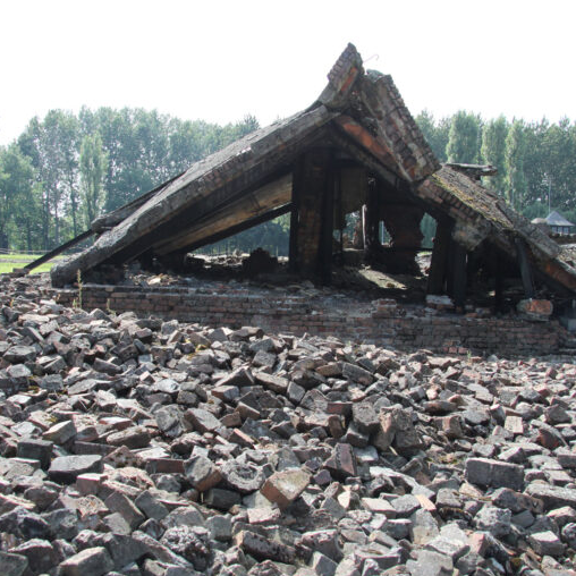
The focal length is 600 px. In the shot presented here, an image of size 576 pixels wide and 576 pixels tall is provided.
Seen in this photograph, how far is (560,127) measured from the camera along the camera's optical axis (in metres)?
56.9

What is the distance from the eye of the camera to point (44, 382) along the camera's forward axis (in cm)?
438

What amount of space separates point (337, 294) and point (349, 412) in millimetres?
6800

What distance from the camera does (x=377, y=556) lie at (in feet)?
9.43

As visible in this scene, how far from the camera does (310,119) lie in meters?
10.0

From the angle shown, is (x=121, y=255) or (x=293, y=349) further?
(x=121, y=255)

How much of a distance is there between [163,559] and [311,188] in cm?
975

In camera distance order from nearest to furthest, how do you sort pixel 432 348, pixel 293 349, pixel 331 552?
pixel 331 552
pixel 293 349
pixel 432 348

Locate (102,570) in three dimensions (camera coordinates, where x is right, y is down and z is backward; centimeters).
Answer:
(-74, 113, -237)

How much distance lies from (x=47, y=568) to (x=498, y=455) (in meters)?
3.19

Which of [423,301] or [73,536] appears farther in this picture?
[423,301]

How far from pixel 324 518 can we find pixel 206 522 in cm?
66

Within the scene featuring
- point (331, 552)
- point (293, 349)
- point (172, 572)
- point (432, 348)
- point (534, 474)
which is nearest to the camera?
point (172, 572)

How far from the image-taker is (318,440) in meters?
4.02

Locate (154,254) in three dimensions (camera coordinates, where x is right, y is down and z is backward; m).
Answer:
(-2.66, -0.67, -12.01)

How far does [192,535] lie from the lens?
271 centimetres

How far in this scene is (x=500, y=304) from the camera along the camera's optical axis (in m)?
11.3

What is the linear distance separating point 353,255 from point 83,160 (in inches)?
1528

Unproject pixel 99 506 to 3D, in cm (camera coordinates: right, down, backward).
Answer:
(-87, 101, -275)

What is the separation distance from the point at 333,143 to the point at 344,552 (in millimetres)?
9368

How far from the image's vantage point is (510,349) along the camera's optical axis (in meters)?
9.95

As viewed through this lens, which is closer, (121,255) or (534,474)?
(534,474)

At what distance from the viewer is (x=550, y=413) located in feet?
16.6
